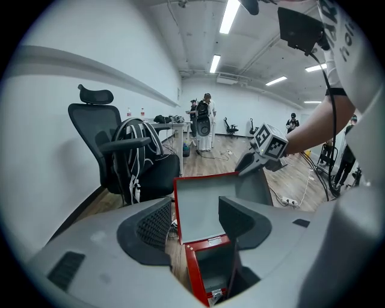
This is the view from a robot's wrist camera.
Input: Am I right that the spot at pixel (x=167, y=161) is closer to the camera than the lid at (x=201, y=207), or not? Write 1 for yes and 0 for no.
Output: 0
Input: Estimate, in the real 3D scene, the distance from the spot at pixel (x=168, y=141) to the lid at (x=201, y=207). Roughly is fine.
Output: Around 3.14 m.
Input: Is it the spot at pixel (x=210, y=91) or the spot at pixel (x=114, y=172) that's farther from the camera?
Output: The spot at pixel (x=210, y=91).
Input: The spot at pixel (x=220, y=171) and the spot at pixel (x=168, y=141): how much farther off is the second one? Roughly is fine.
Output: Around 1.66 m.
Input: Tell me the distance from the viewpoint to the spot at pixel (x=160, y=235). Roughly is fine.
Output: Around 0.06 m.
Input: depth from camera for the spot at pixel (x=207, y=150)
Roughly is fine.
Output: Around 2.49 m.
